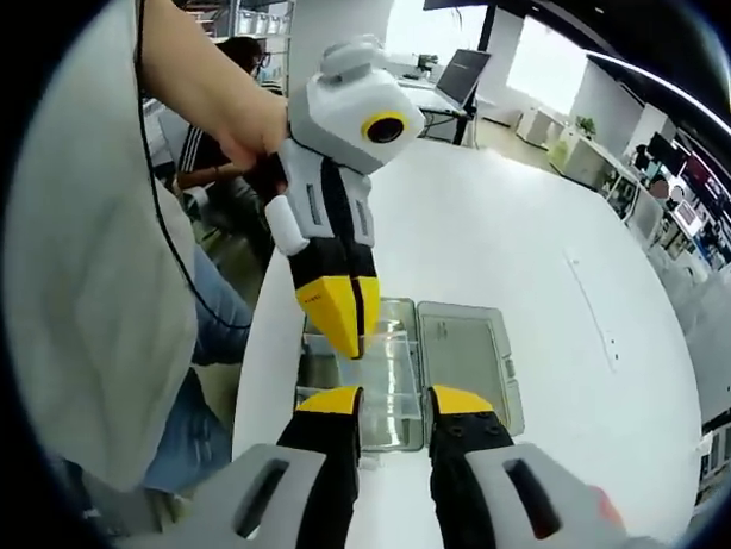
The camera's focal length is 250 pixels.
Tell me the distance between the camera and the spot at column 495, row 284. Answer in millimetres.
~357 millimeters
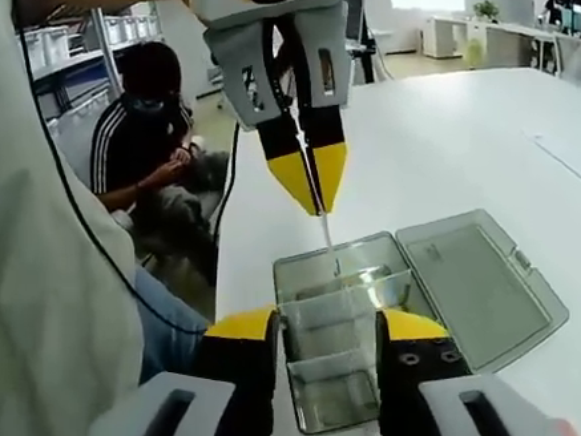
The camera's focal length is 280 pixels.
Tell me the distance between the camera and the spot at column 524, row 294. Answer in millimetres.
~188 millimeters
